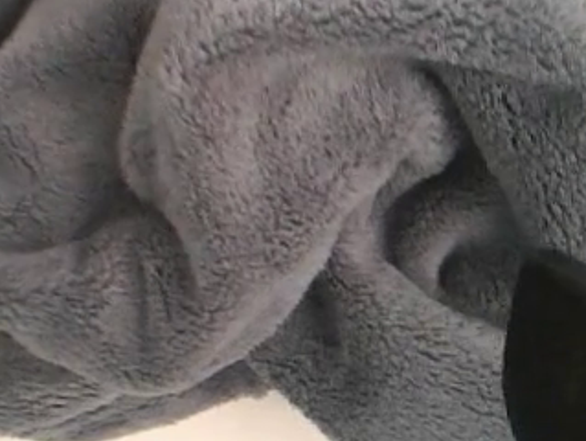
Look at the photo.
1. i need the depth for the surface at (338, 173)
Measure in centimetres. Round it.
It's 19cm away.
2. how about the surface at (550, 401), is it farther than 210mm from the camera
no
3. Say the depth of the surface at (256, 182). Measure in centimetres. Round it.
About 19cm from the camera.
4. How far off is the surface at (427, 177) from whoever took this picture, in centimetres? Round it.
Estimated at 22cm.
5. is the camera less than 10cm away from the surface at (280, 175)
no
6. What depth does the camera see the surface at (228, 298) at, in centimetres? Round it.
The depth is 20cm.
